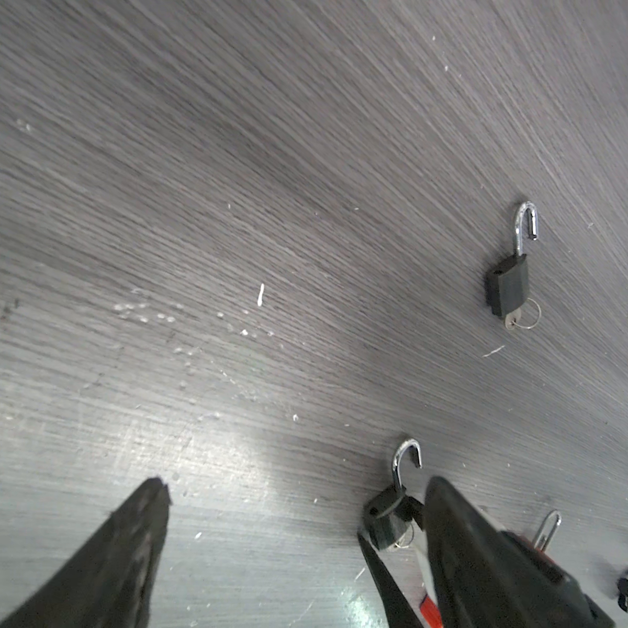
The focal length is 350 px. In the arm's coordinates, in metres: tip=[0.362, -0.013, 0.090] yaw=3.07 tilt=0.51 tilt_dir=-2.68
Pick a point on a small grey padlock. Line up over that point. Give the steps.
Small grey padlock: pixel (506, 282)
Spot straight below the gripper: (213, 381)
Error right in the image ≈ 0.186 m
Error up in the image ≈ 0.032 m
Image right, in the arm's axes = (cos(yaw), sin(yaw)) = (cos(3.07), sin(3.07)) = (-0.997, 0.072)
Image up, in the arm's axes = (-sin(yaw), cos(yaw)) = (-0.072, -0.997)
Move = error right * image right + error up * image up = 0.186 * (-0.997, 0.072) + 0.032 * (-0.072, -0.997) = (-0.188, -0.019) m
Target = tip + move = (0.362, -0.013) + (-0.188, -0.019) = (0.174, -0.032) m
Distance to move = sqrt((-0.188)^2 + (-0.019)^2) = 0.189 m
Lined up to begin with (within 0.02 m)? 0.189 >= 0.02, so no
